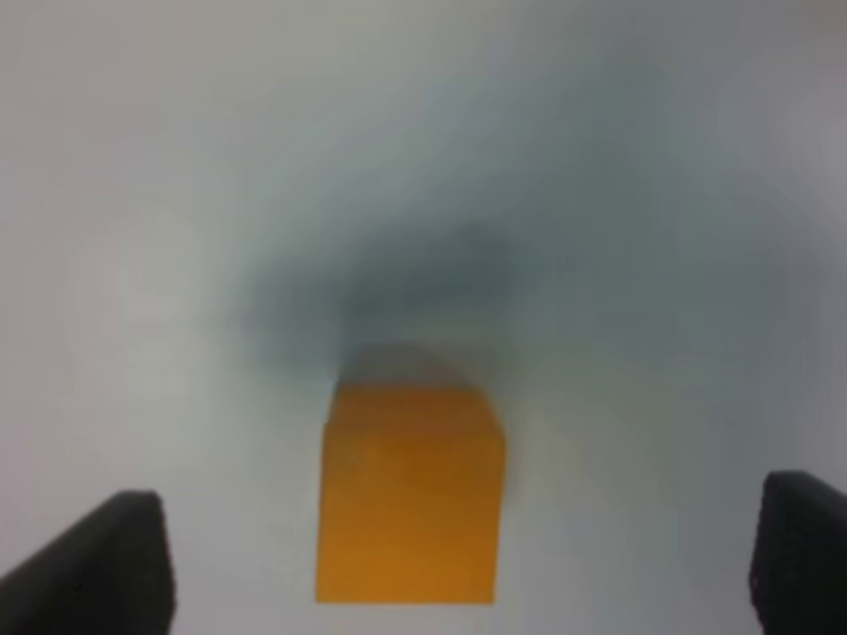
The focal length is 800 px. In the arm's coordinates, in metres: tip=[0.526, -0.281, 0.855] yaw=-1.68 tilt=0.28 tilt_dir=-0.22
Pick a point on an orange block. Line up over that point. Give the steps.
Orange block: at (410, 488)
Going straight down, the gripper lands at: (422, 434)
Gap right in the image ≈ -0.003 m
Gap up in the image ≈ -0.011 m
Image right, in the arm's axes = (cos(yaw), sin(yaw)) = (cos(-1.68), sin(-1.68)) = (-0.109, -0.994)
Image up, in the arm's axes = (-sin(yaw), cos(yaw)) = (0.994, -0.109)
Move = gap right * image right + gap up * image up = -0.003 * (-0.109, -0.994) + (-0.011) * (0.994, -0.109) = (-0.011, 0.004) m
Goal = tip + move = (0.526, -0.281) + (-0.011, 0.004) = (0.515, -0.277) m
Distance to move = sqrt((-0.011)^2 + 0.004^2) = 0.012 m
Lined up before the move (within 0.02 m)? 0.012 < 0.02, so yes
